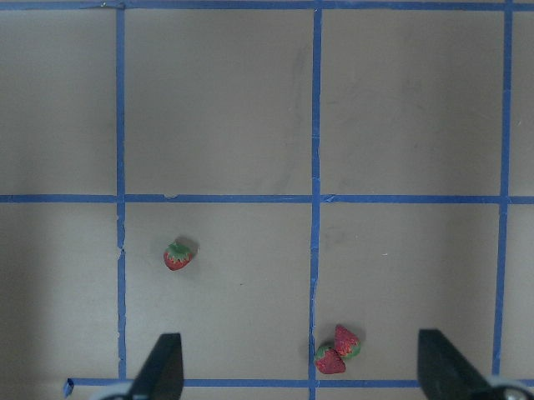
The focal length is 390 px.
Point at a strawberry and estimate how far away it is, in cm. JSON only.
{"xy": [329, 362], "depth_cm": 47.0}
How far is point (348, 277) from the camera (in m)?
0.49
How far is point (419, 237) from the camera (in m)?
0.49
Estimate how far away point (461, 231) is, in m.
0.49
